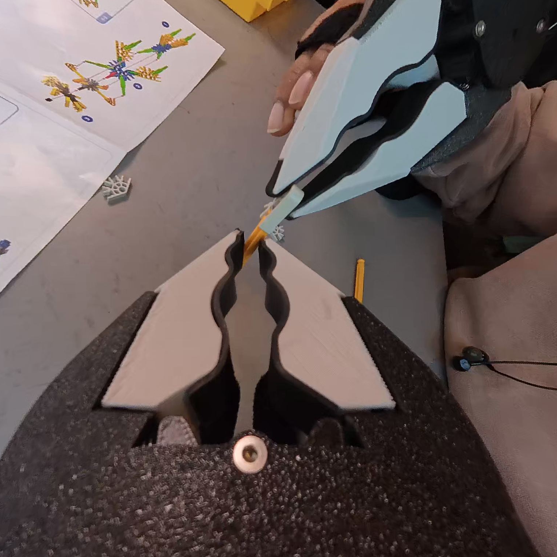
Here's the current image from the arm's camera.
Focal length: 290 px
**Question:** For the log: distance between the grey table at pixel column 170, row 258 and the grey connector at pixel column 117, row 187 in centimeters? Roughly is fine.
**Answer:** ~6cm

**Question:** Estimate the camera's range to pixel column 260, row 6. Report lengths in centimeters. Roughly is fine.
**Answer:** ~34cm

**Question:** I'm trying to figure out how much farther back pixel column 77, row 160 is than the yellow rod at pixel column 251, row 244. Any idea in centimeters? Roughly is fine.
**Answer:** ~4cm

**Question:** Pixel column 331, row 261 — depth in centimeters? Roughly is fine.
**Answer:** ~26cm

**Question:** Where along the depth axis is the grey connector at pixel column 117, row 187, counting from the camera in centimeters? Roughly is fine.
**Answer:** ~18cm

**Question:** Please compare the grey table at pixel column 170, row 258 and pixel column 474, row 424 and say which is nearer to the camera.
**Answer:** The grey table at pixel column 170, row 258

